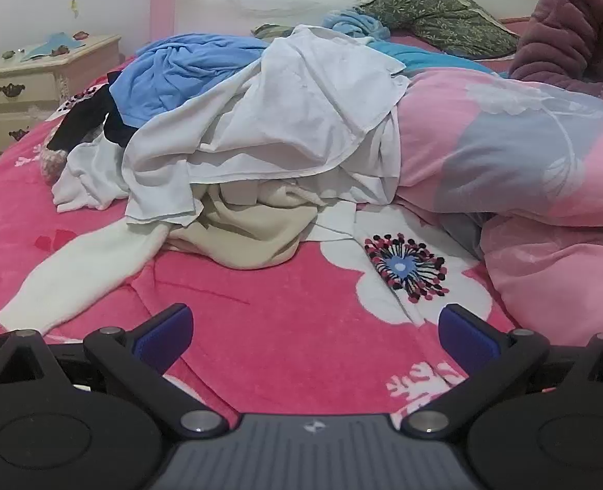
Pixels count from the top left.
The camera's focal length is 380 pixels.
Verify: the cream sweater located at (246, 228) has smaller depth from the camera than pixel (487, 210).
no

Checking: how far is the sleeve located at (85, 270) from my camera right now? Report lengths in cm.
41.6cm, roughly.

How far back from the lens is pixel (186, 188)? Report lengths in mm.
Its depth is about 447mm.

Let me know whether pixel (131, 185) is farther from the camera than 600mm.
no

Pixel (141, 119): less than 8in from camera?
no

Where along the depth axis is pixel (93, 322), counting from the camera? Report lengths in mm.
Its depth is about 373mm.

